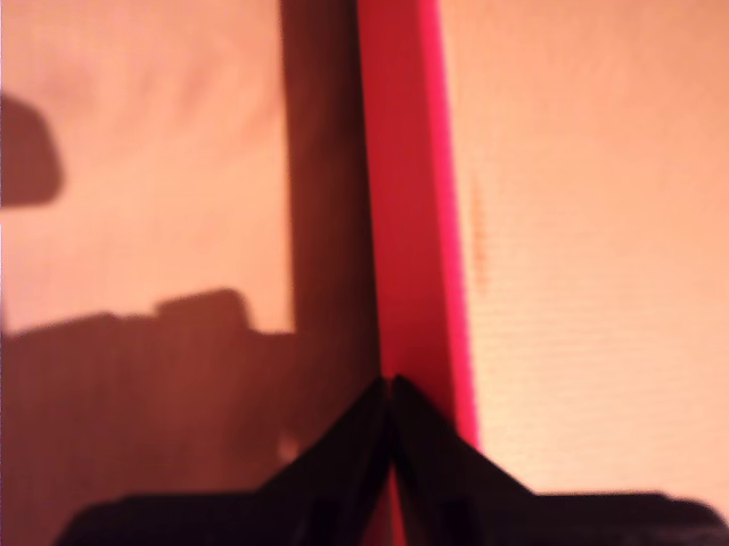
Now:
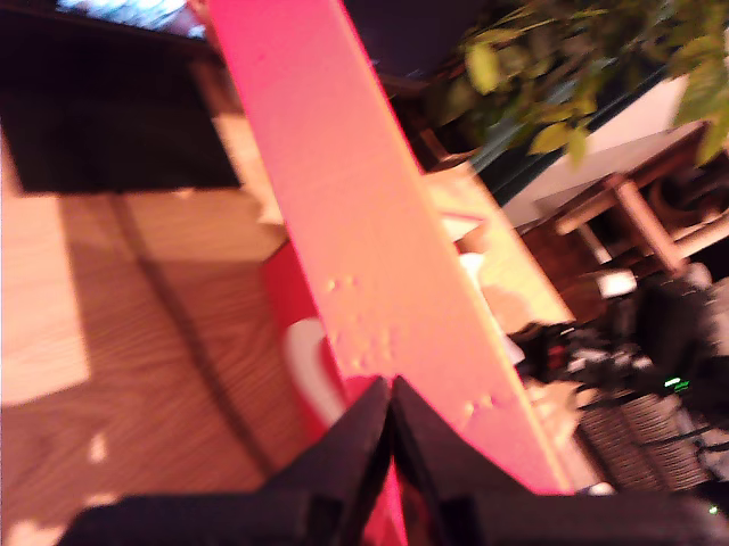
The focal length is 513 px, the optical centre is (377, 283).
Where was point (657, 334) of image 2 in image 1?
out of view
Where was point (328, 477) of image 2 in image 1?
on the gripper
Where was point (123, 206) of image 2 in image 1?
out of view
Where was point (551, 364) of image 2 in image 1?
out of view
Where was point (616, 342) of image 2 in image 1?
out of view
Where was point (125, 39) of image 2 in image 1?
out of view
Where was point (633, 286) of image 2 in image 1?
out of view
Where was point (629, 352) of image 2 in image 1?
out of view
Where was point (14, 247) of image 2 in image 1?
out of view
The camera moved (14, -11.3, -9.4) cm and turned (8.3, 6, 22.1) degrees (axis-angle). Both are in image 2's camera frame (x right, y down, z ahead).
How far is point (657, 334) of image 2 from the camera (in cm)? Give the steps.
Same point in image 1: out of view, so can't triangulate
Estimated depth ~ 48.9 cm
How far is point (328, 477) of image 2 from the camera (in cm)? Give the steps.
Same point in image 1: it moves with the camera, so can't triangulate
Estimated depth ~ 8.4 cm
